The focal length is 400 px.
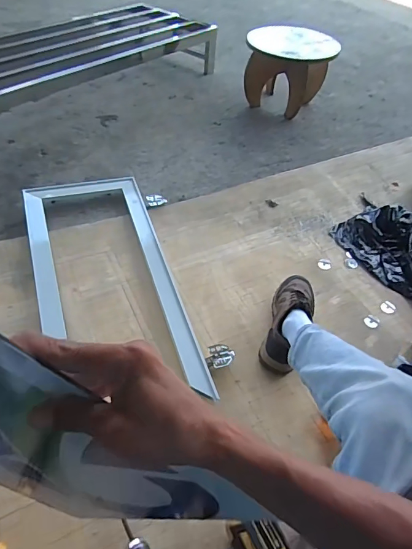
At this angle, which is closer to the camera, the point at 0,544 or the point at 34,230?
the point at 0,544

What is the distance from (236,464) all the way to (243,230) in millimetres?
946

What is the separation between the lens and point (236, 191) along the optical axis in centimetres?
128.7

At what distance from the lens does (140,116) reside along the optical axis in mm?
1607

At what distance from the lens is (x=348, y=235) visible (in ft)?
3.839

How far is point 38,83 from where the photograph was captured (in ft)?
5.585

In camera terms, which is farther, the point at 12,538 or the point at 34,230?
the point at 34,230

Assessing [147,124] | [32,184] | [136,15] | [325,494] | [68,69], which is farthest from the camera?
[136,15]

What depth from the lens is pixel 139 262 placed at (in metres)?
1.058

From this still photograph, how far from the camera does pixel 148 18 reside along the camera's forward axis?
199.4 cm

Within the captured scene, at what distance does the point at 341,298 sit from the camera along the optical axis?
1013mm

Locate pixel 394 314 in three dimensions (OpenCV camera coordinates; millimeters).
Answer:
(464, 98, 997)

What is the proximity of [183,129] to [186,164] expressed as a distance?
0.832ft

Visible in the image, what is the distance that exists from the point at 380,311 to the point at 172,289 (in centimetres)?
52.1

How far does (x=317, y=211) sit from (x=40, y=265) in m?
0.813

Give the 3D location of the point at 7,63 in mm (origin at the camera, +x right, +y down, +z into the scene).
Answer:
(-873, -927, 1729)

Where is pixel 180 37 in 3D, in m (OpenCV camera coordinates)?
(-0.120, -1.125, 1.877)

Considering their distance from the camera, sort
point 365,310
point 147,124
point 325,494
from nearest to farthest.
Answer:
point 325,494 < point 365,310 < point 147,124

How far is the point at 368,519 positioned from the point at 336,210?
109.5 centimetres

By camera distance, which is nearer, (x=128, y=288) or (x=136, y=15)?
(x=128, y=288)

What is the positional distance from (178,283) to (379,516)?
78.4cm

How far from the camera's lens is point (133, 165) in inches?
54.48

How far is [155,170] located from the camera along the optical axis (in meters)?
1.364
